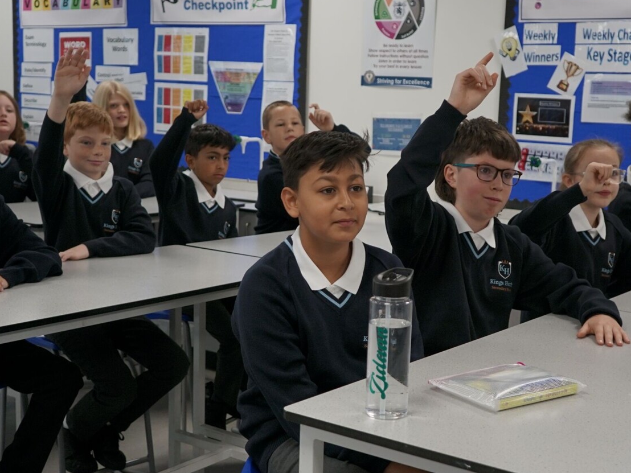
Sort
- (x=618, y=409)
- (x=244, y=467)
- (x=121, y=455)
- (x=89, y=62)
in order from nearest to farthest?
1. (x=618, y=409)
2. (x=244, y=467)
3. (x=121, y=455)
4. (x=89, y=62)

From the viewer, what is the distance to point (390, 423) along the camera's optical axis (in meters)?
1.36

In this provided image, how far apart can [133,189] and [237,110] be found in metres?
2.17

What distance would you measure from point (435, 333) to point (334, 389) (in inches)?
18.4

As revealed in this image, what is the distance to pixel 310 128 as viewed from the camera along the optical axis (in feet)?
16.7

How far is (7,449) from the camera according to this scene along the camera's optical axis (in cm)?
239

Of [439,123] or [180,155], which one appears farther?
[180,155]

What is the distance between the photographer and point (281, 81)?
509 centimetres

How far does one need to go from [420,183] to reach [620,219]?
121cm

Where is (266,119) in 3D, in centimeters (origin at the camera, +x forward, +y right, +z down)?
(412, -22, -54)

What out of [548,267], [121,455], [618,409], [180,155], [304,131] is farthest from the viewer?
[304,131]

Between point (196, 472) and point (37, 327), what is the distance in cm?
115

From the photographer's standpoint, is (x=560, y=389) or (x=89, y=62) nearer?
(x=560, y=389)

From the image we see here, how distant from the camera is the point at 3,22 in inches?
251

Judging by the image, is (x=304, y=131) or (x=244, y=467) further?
(x=304, y=131)

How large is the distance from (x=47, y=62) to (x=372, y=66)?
2.55 metres

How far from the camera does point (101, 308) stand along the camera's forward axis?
2.13 metres

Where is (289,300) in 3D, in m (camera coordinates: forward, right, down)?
(1.76, -0.05, 0.13)

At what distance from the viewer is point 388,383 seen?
1.38 meters

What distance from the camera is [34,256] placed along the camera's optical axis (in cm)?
250

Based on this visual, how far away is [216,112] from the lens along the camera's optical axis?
17.6 feet

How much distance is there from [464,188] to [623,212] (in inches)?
39.1

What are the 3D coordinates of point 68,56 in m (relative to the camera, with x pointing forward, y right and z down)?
(2.70, -0.74, -0.54)
